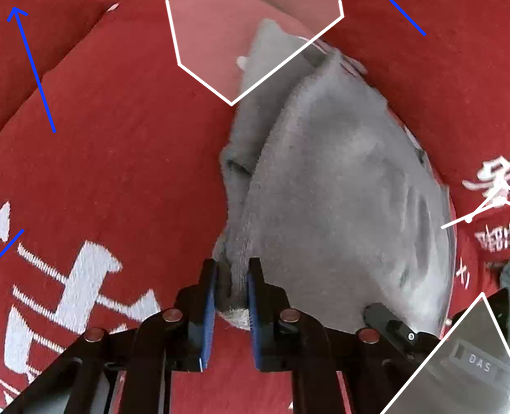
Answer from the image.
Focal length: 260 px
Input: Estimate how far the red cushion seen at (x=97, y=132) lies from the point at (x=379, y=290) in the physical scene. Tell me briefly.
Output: About 273 mm.
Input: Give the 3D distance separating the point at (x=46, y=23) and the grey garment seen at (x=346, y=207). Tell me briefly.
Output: They're about 324 mm apart.
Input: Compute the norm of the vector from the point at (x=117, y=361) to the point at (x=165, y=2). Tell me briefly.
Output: The distance is about 291 mm.
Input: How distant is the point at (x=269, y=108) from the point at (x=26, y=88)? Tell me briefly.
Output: Around 208 mm, point to point.
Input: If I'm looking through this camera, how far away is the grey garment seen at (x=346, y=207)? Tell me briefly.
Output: It's roughly 210 mm from the lens.
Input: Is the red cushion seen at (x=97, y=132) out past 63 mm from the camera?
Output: yes
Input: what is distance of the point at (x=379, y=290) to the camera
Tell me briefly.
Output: Depth: 220 mm.
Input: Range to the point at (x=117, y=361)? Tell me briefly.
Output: Looks like 61 mm.
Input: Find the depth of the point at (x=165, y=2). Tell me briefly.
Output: Depth: 188 mm.
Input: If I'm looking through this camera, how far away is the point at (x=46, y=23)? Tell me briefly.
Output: 129 mm from the camera.
